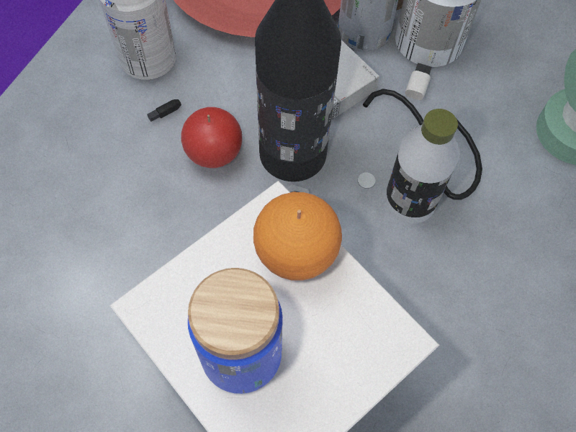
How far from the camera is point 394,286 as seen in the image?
0.67 meters

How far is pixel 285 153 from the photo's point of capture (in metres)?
0.68

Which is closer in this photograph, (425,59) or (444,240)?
(444,240)

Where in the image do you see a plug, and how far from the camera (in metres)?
(164, 109), 0.751 metres

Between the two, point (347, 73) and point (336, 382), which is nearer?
point (336, 382)

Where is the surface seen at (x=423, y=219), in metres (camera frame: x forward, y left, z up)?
(0.700, -0.144, -0.004)

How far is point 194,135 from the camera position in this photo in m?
0.68

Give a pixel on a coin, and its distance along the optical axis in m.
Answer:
(366, 180), 0.725 m

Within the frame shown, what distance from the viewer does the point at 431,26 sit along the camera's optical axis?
0.73 m

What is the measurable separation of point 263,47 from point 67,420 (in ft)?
1.25

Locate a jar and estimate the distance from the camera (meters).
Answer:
(236,329), 0.392 meters

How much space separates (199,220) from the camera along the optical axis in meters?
0.70

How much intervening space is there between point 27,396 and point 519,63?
2.180 ft

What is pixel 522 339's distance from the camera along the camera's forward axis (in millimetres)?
649

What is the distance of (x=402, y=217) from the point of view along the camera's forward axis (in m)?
0.70

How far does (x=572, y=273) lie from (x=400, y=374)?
292 mm

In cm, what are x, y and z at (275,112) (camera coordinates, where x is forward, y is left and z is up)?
(61.8, 1.2, 9.7)

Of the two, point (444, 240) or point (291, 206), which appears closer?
point (291, 206)

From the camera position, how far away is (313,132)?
647 millimetres

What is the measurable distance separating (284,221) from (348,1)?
0.38m
